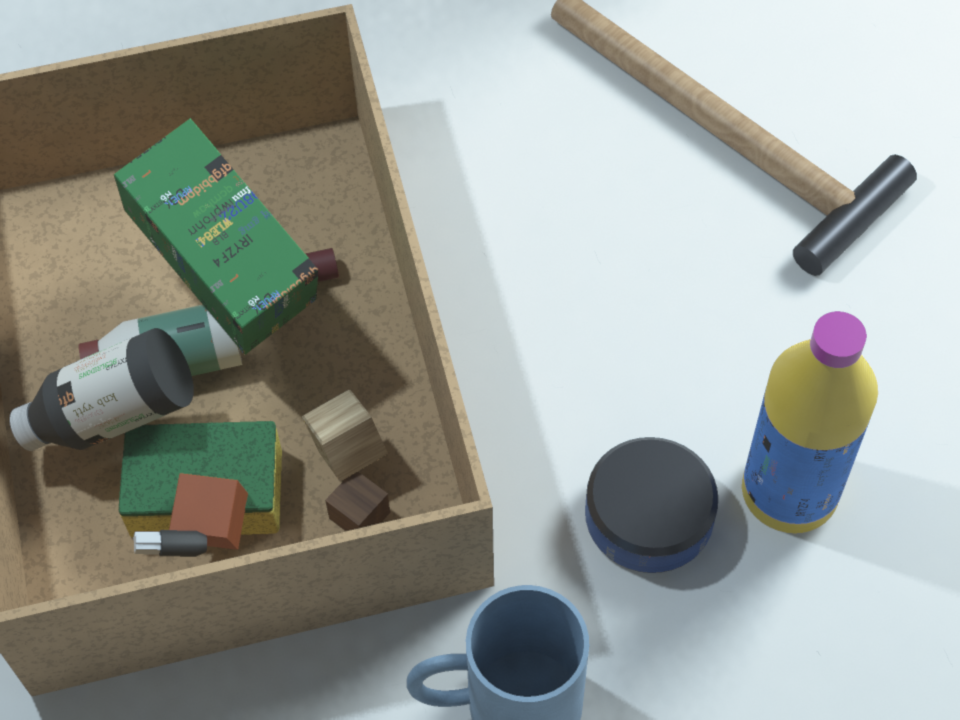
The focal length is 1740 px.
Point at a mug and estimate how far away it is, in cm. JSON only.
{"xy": [515, 659], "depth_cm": 109.8}
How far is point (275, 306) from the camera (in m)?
1.11
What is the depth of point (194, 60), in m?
1.22
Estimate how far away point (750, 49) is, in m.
1.35
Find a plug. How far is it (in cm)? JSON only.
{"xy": [171, 543], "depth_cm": 105.4}
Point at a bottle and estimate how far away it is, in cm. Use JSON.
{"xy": [106, 394], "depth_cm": 109.9}
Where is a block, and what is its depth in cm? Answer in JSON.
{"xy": [210, 508], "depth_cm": 107.6}
